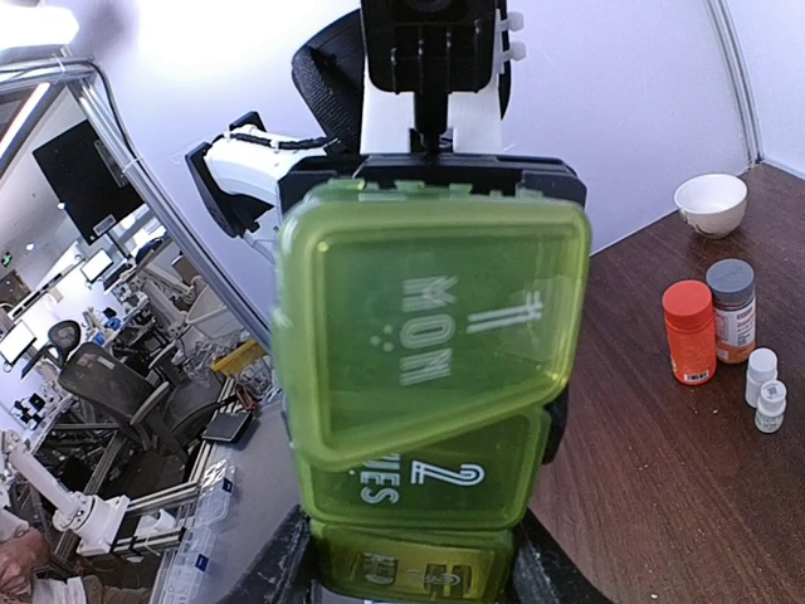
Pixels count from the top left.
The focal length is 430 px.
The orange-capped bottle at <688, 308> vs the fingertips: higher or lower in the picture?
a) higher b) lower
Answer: a
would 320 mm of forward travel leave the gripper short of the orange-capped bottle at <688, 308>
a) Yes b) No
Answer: b
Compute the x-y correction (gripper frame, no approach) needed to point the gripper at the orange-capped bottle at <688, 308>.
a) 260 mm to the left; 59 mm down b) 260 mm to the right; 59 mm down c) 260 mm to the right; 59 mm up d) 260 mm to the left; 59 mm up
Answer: b
